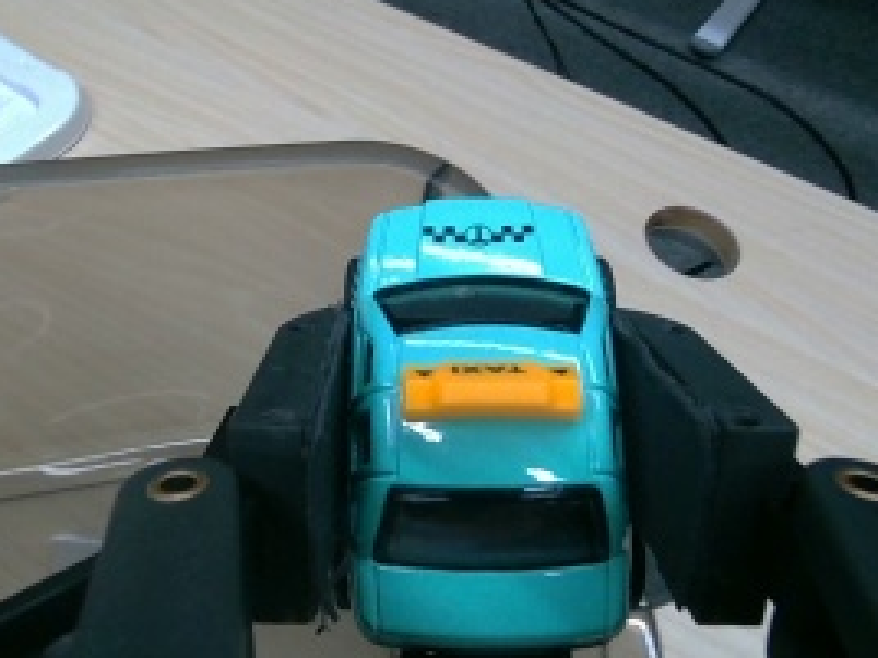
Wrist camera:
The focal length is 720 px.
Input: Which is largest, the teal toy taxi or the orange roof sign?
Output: teal toy taxi
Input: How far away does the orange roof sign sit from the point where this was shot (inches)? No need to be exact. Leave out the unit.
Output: 3
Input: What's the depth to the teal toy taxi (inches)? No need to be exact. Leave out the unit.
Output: 3
